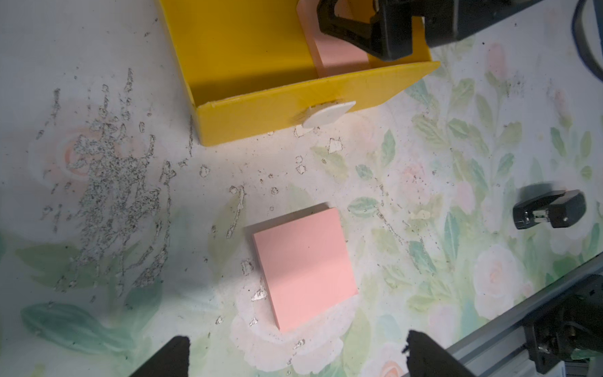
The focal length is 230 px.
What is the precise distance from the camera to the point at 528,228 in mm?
311

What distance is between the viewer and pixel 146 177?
16.3 cm

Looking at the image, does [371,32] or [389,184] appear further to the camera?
[389,184]

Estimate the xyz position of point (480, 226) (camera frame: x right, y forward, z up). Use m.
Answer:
(0.225, 0.286, -0.046)

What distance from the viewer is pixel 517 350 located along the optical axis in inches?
11.46

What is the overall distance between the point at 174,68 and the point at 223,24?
2.08 inches

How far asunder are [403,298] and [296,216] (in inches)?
5.62

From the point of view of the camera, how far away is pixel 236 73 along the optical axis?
193 millimetres

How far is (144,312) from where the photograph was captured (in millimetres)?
151

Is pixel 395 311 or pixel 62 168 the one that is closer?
pixel 62 168

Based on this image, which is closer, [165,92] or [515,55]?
[165,92]

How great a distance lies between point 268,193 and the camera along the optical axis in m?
0.19

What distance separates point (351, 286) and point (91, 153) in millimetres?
220

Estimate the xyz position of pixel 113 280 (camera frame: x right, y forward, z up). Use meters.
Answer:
(-0.127, 0.148, -0.058)

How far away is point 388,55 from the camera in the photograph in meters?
0.14

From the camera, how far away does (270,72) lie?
0.668 ft

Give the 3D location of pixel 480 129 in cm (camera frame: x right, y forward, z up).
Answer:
(23.2, 30.5, 7.0)

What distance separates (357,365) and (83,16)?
0.34 metres

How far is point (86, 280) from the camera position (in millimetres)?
142

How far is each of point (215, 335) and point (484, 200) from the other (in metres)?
0.34

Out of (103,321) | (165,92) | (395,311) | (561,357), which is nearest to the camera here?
(103,321)

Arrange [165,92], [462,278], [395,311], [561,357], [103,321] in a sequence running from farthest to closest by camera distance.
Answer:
[561,357] → [462,278] → [395,311] → [165,92] → [103,321]

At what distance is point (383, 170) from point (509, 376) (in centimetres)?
30.8
